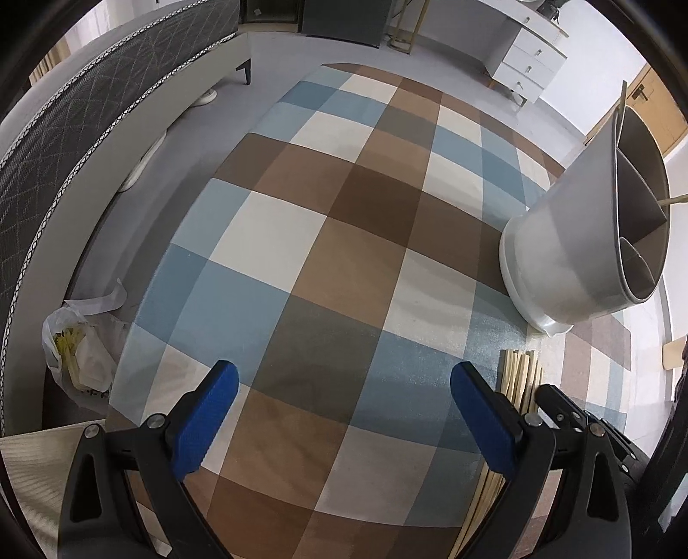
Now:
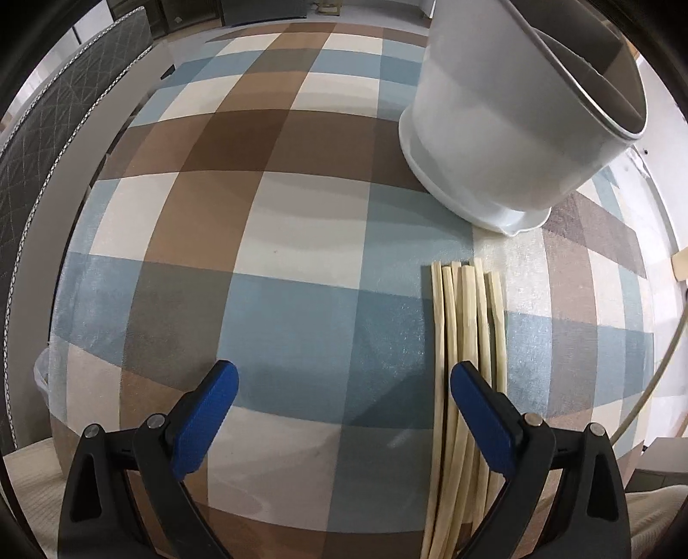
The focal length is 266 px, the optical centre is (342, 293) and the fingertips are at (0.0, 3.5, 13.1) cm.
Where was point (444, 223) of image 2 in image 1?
[513, 320]
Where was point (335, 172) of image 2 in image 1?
[455, 265]
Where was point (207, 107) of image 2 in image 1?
[343, 152]
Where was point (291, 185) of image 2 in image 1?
[426, 268]
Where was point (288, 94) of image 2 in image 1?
[418, 172]
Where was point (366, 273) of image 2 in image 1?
[468, 348]
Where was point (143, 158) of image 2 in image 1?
[278, 180]
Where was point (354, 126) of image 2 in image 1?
[467, 225]
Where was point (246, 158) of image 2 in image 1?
[389, 228]
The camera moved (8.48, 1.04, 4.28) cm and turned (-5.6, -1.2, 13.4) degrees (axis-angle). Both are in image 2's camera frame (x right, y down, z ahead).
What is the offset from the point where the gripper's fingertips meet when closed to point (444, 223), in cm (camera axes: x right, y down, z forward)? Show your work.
Same point in image 1: (513, 320)
Lens distortion: too large to triangulate
Depth by eye: about 13.7 cm
Right of the camera: about 5.7 cm
Down from the camera: about -3.9 cm
Offset = (right, down, depth) - fingertips = (5.7, -3.9, 13.7) - (0.0, 3.5, 13.1) = (5.7, -7.4, 0.6) cm
Would the fingertips close on that exact spot? no
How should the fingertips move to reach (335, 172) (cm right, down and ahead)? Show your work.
Same point in image 1: (455, 265)
Lens distortion: too large to triangulate
Depth by eye: about 14.1 cm
Right of the camera: about -0.4 cm
Down from the camera: about -6.9 cm
Offset = (right, down, depth) - fingertips = (-0.4, -6.9, 14.1) - (0.0, 3.5, 13.1) = (-0.4, -10.4, 1.0) cm
Would the fingertips close on that exact spot? no
